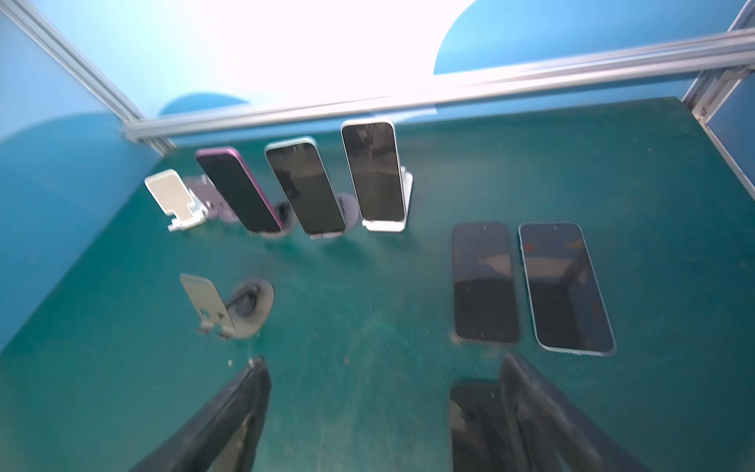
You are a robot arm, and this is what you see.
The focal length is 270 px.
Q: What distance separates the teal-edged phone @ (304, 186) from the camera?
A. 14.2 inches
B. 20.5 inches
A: A. 14.2 inches
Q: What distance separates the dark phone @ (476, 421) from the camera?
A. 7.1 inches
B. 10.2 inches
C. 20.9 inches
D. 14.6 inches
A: B. 10.2 inches
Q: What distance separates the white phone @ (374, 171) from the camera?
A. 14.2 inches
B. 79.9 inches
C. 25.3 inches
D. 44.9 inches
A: A. 14.2 inches
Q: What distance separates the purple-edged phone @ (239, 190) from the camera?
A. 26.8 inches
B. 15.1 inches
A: B. 15.1 inches
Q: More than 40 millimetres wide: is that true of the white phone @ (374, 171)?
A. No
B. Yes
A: B. Yes
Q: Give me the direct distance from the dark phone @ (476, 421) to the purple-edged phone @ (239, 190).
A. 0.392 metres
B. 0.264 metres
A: A. 0.392 metres
